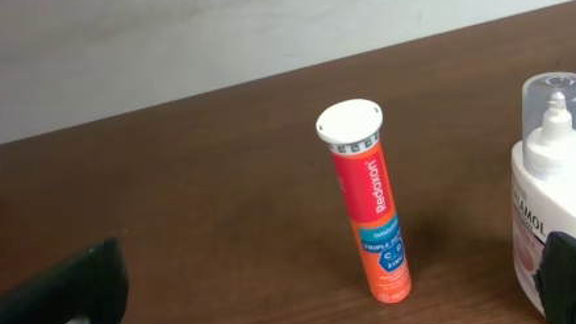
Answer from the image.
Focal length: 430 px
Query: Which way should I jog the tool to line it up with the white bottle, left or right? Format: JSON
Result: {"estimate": "right"}
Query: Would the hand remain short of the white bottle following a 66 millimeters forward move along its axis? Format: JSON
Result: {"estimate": true}
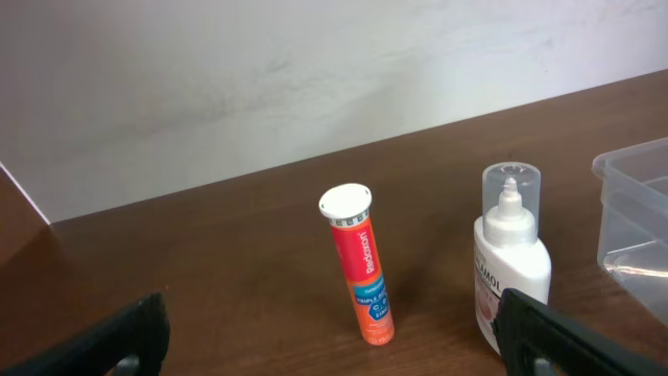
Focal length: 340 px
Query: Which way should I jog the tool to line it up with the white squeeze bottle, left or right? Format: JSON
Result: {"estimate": "right"}
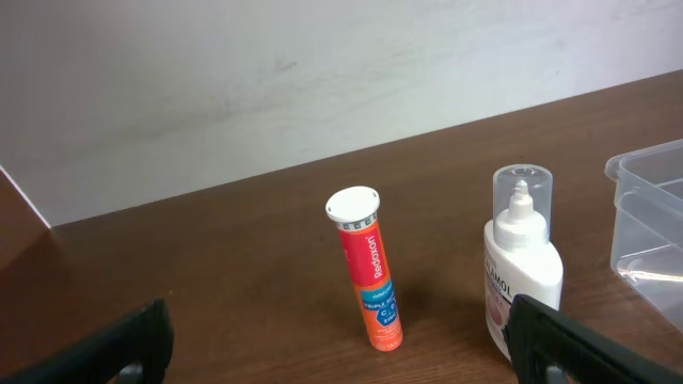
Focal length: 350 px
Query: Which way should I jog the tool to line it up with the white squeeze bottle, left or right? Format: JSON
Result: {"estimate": "right"}
